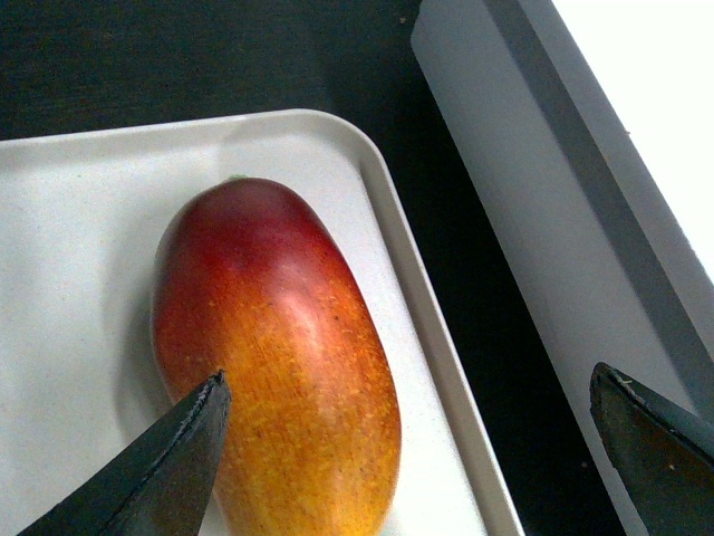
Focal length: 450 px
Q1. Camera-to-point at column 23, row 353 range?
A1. Approximately 148 mm.

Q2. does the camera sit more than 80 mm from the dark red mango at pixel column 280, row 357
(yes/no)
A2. Yes.

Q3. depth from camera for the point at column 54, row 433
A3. Approximately 142 mm.

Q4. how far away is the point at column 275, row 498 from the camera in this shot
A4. Approximately 103 mm.

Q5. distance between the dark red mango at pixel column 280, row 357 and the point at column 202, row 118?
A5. Approximately 135 mm.

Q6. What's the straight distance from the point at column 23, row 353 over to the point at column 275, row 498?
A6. Approximately 106 mm.

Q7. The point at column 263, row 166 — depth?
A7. Approximately 189 mm.

